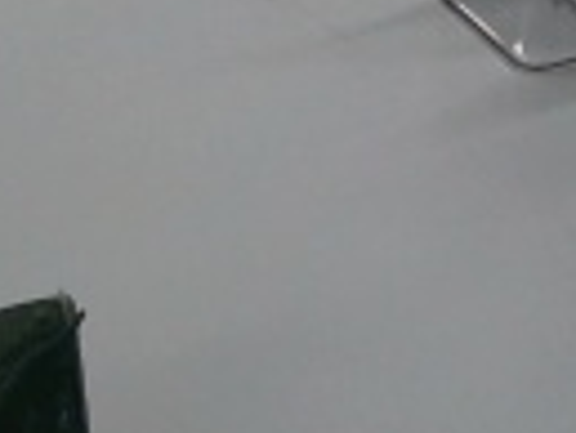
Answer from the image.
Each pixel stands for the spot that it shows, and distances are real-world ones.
A straight line from pixel [399, 274] to pixel [180, 395] would be 65 millimeters long.
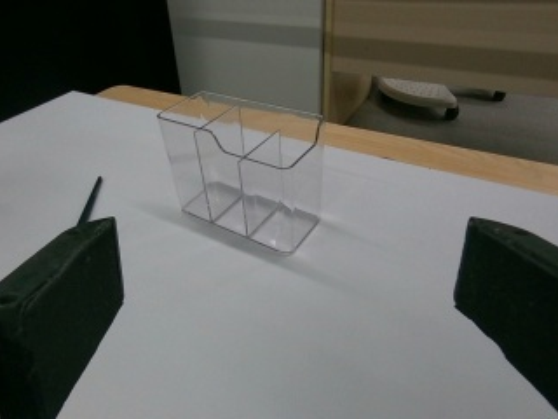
A straight line from pixel [496, 365] to pixel [361, 376] would be 81 millimeters long.
